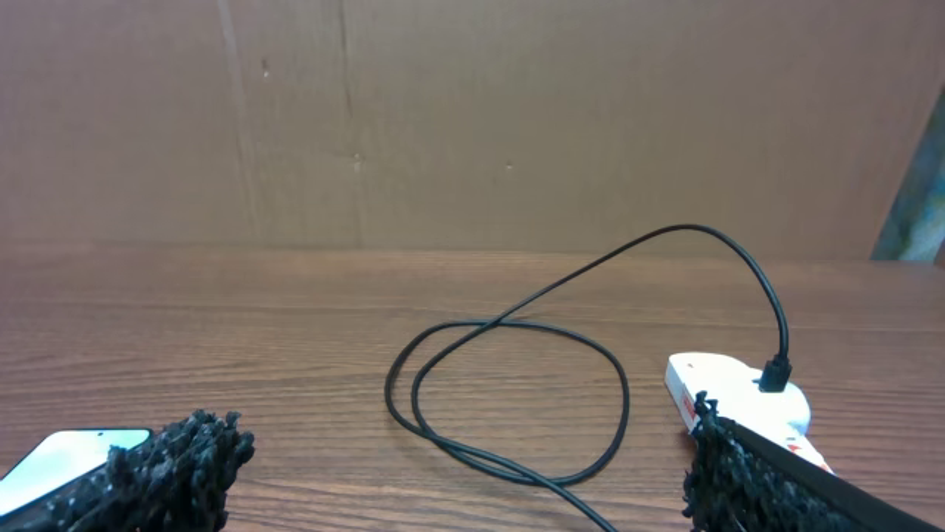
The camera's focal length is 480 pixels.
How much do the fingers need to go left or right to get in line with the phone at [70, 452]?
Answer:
That's 268 mm left.
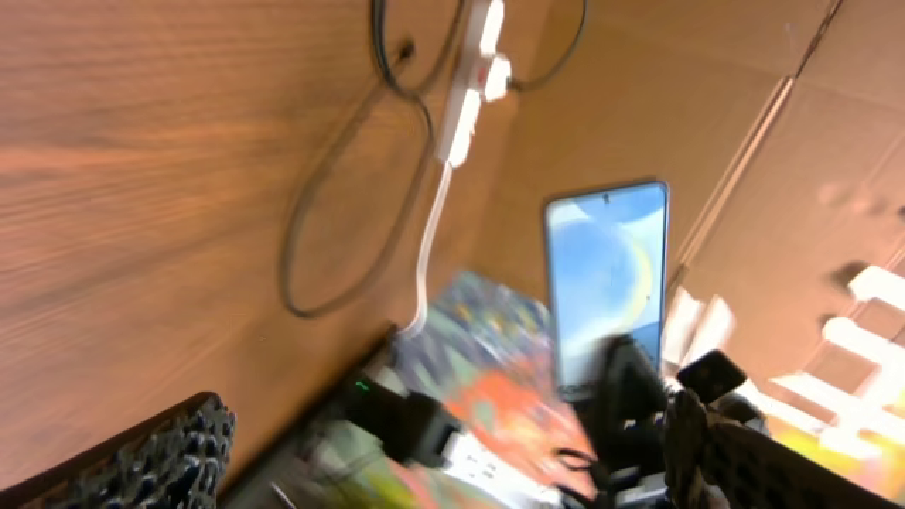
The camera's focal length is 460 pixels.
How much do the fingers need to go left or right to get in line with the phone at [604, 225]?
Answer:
That's 90 mm right.
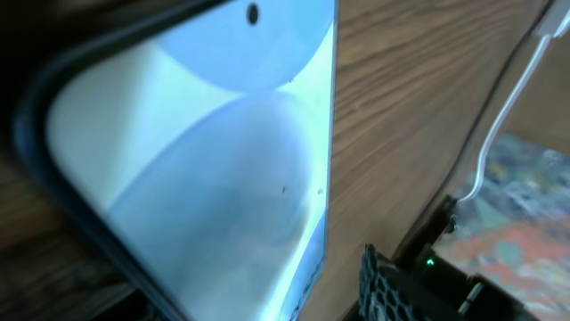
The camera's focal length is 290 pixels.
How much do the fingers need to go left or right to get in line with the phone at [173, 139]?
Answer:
That's 22 mm left.
